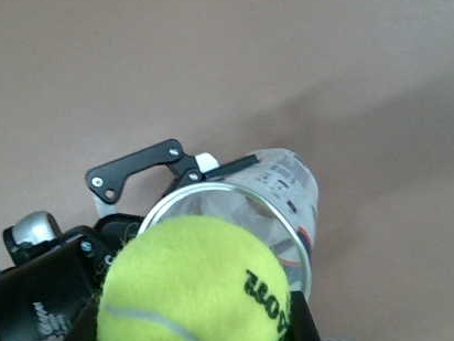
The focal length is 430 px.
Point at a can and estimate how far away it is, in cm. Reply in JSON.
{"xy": [271, 196], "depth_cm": 18.7}
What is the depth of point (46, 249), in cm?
28.2
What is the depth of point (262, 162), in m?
0.259
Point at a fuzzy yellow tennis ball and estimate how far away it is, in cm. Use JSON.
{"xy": [193, 320], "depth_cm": 11.7}
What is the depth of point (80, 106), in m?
0.426
